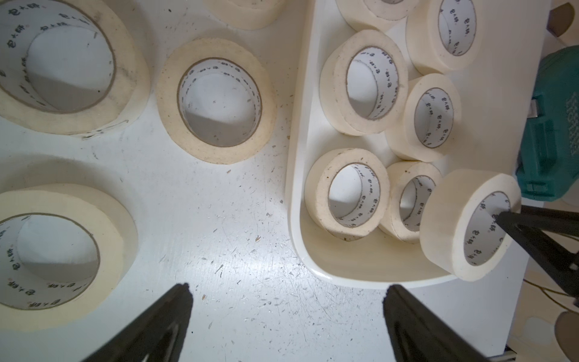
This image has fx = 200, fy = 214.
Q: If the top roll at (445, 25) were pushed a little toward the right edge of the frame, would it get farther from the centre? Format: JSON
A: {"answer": "yes"}
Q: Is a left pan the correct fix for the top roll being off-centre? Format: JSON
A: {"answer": "no"}
